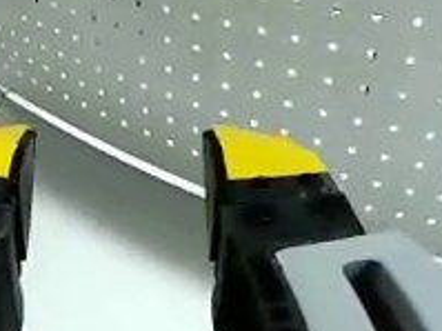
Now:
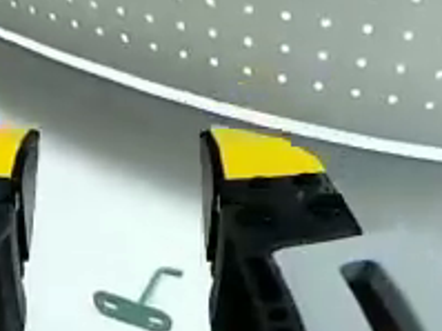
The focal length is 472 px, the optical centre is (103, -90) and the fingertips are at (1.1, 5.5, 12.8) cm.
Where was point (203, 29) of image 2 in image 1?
[245, 119]
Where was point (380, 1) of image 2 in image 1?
[408, 104]
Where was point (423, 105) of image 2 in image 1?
[436, 197]
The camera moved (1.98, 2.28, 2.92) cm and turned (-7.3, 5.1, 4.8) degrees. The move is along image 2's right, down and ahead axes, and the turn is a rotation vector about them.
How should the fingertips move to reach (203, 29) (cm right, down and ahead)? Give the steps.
Match in image 1: (245, 119)
Lens distortion: too large to triangulate
Depth ≈ 30.8 cm
Right of the camera ≈ 6.7 cm
Down from the camera ≈ 8.1 cm
Offset = (right, down, depth) − fingertips = (6.7, 8.1, 30.8) − (1.1, 5.5, 12.8) = (5.6, 2.6, 18.0) cm
Between the fingers? no
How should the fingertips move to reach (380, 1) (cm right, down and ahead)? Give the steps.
Match in image 1: (408, 104)
Lens distortion: too large to triangulate
Depth ≈ 22.5 cm
Right of the camera ≈ 15.3 cm
Down from the camera ≈ 5.0 cm
Offset = (right, down, depth) − fingertips = (15.3, 5.0, 22.5) − (1.1, 5.5, 12.8) = (14.2, -0.5, 9.7) cm
Between the fingers? no
